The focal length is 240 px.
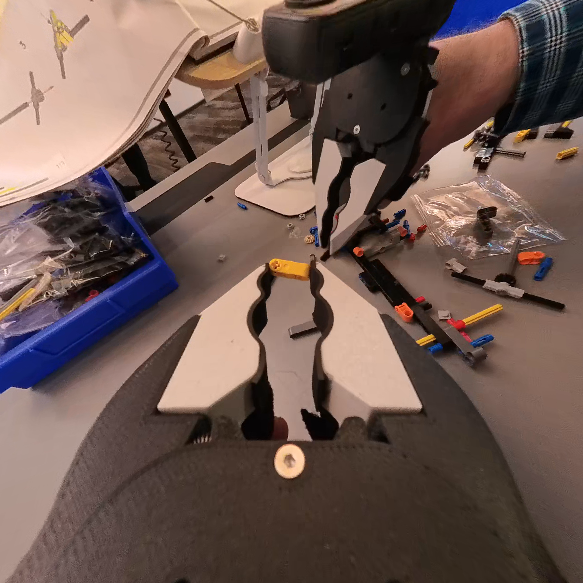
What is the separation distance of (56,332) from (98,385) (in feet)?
0.21

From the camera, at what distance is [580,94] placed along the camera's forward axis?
0.17 metres

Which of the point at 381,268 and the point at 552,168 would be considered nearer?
the point at 381,268

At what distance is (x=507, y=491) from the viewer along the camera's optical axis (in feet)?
0.16

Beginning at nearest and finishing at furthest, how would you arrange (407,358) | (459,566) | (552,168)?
1. (459,566)
2. (407,358)
3. (552,168)

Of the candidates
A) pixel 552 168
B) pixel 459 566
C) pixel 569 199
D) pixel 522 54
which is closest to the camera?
pixel 459 566

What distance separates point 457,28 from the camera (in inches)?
18.59

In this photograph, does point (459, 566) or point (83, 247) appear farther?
point (83, 247)

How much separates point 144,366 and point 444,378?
8.8 centimetres

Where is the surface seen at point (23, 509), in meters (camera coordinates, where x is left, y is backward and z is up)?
(0.204, -0.186, -0.166)

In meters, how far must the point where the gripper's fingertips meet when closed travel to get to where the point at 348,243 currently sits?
0.13

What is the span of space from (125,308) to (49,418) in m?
0.12

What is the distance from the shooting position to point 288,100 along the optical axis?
0.55m

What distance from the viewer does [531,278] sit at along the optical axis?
0.644 ft

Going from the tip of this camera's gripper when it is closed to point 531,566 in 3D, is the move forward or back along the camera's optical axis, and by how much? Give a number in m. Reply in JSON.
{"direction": "back", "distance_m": 0.112}

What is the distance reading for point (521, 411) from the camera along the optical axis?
148mm

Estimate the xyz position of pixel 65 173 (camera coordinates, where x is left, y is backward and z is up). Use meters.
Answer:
(0.193, -0.209, 0.101)

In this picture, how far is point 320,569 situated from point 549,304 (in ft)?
0.75

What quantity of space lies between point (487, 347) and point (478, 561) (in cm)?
17.6

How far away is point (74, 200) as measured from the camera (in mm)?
236

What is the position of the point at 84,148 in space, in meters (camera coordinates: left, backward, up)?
(0.180, -0.213, 0.125)

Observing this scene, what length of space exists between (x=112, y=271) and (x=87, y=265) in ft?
0.07

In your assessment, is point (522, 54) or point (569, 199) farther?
point (569, 199)

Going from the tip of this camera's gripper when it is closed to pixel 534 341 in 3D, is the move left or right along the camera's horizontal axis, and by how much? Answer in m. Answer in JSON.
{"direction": "right", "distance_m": 0.168}

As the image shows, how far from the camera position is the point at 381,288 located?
8.52 inches

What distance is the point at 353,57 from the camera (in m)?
0.12

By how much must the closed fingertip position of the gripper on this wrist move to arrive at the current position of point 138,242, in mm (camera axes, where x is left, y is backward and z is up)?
(178, -132, 41)
